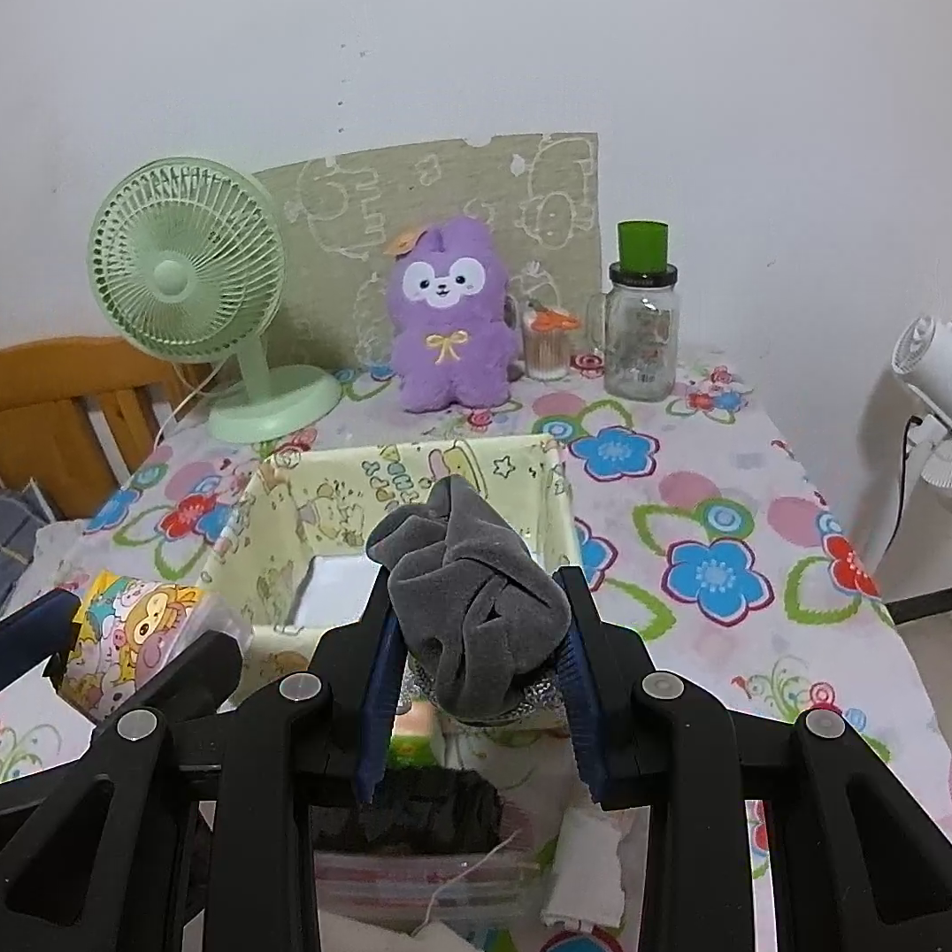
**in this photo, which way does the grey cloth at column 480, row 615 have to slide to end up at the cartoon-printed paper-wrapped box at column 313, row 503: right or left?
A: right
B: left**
B: left

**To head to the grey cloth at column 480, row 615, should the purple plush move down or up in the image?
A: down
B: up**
A: down

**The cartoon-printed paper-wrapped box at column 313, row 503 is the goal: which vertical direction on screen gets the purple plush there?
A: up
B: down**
B: down

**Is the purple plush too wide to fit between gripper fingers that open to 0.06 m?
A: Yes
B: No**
A: Yes

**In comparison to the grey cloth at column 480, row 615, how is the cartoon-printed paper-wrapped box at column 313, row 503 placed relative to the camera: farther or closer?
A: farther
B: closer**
A: farther

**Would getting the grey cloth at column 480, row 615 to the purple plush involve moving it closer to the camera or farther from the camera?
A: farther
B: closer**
A: farther

